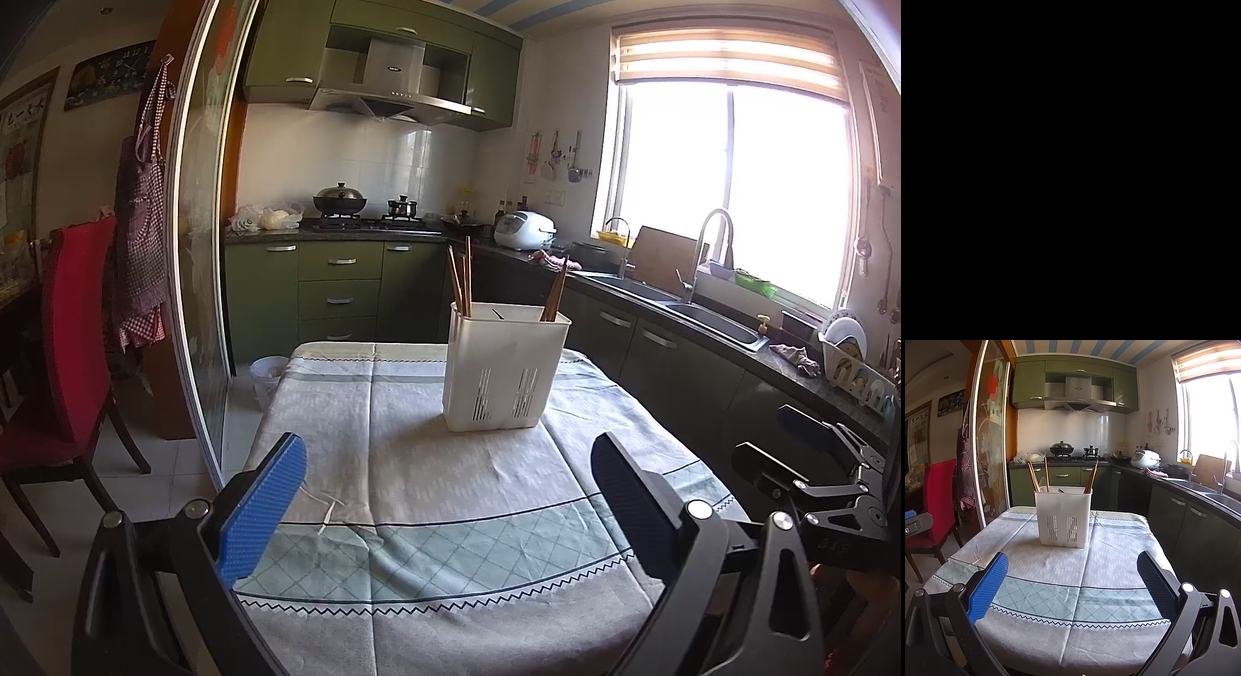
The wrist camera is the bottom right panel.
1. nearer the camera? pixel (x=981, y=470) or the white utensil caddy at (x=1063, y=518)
the white utensil caddy at (x=1063, y=518)
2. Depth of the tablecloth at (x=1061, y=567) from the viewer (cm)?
35.9 centimeters
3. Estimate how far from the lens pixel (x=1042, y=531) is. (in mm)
430 millimeters
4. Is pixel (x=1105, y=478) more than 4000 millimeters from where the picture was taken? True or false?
false
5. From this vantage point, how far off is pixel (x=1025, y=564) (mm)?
365 millimeters
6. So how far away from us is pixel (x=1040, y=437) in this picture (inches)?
85.7 inches
